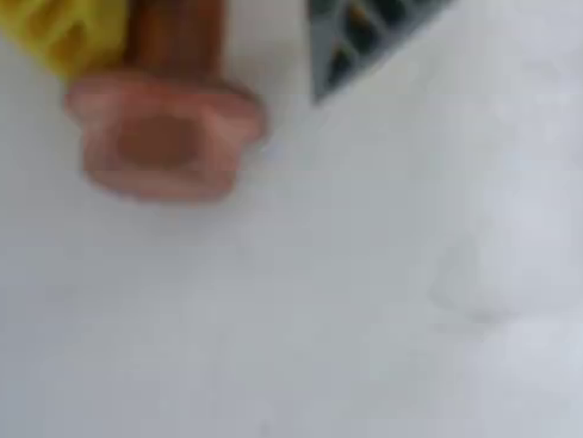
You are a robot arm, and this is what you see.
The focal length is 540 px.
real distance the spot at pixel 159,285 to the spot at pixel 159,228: 1.5 centimetres
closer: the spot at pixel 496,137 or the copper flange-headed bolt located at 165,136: the copper flange-headed bolt located at 165,136
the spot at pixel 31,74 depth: 13.3 centimetres
